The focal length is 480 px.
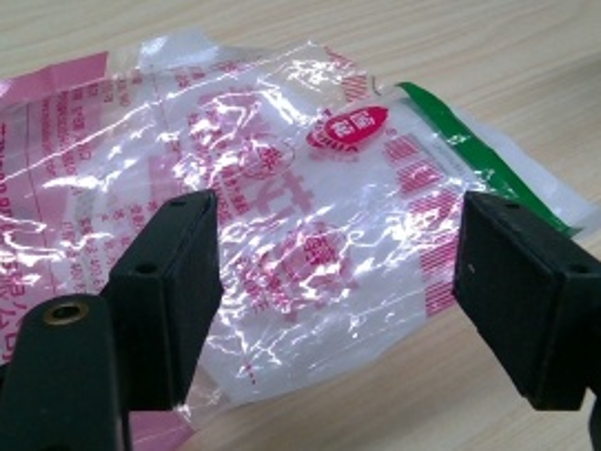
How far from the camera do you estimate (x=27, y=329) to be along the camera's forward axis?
0.068 m

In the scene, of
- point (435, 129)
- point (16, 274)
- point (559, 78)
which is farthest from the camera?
point (559, 78)

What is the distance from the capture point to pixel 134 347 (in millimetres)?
76

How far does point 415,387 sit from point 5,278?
0.407 feet

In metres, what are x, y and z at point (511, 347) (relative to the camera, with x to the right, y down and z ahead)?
(0.038, 0.022, 0.085)

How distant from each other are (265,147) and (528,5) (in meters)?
0.217

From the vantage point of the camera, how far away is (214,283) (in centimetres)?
10.1

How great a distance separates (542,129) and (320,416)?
0.542 feet

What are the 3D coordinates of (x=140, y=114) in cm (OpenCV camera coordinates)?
(-5.3, -3.7, 16.1)

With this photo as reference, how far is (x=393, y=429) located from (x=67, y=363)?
10.6cm

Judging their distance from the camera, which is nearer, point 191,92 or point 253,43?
point 191,92

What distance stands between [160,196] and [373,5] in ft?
0.616

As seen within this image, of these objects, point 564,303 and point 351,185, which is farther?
point 351,185

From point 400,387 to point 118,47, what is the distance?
0.206m

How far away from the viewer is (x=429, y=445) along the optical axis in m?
0.138

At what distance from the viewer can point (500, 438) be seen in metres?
0.140

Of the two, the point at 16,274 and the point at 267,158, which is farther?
the point at 267,158

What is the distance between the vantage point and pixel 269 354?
128mm

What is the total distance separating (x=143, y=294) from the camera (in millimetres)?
73

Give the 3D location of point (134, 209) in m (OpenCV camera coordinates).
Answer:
(-0.052, -0.005, 0.152)

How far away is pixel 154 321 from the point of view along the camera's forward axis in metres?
0.074

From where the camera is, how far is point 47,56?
0.233 meters

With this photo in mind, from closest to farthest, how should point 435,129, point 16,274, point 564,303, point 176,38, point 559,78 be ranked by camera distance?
point 564,303
point 16,274
point 435,129
point 176,38
point 559,78
